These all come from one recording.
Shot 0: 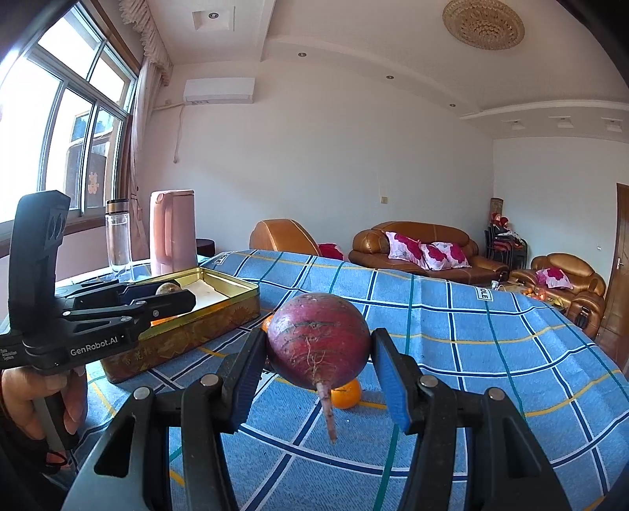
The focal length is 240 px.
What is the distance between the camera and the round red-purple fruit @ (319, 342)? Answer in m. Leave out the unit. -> 0.098
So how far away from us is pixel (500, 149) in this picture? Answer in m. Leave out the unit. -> 3.067
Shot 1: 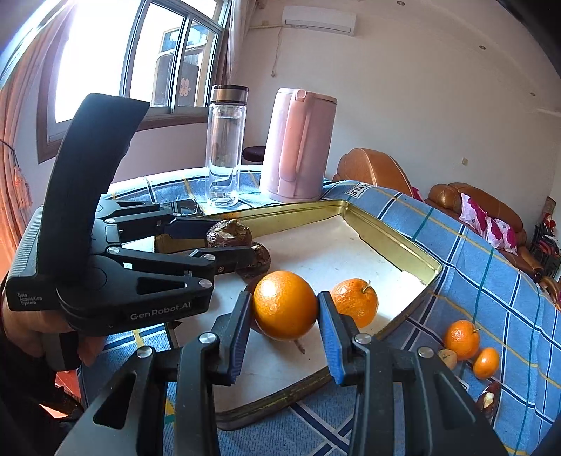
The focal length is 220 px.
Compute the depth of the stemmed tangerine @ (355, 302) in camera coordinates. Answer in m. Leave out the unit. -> 0.166
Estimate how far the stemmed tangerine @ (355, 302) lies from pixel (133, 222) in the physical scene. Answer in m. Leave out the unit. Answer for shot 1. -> 0.186
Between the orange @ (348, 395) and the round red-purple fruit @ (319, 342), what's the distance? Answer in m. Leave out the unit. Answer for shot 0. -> 0.136
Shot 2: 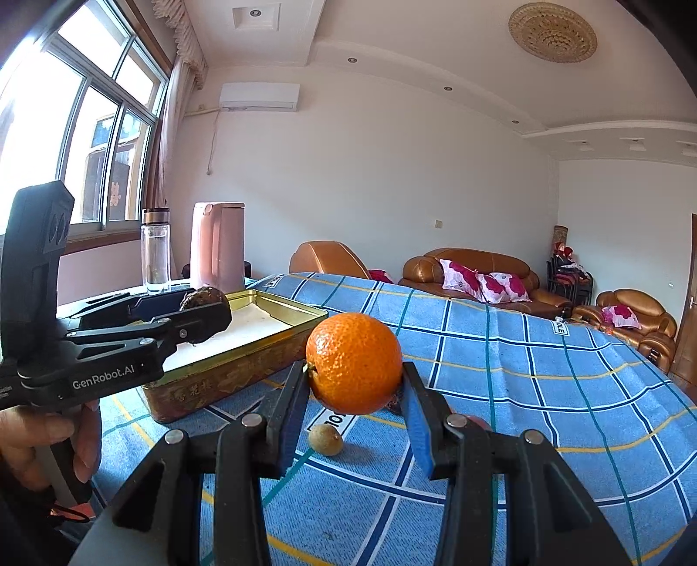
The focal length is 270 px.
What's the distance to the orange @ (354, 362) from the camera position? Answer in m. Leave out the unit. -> 0.099
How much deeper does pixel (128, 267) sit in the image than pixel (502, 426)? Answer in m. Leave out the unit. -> 1.156
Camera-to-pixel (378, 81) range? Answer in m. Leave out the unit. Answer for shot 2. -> 2.231
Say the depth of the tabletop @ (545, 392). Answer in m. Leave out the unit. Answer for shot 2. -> 0.276
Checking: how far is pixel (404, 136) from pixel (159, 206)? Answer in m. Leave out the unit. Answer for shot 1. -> 2.603
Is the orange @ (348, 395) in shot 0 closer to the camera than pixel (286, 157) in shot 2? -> Yes.
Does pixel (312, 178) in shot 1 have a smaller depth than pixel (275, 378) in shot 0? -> No.
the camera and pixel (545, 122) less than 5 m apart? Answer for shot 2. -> Yes.
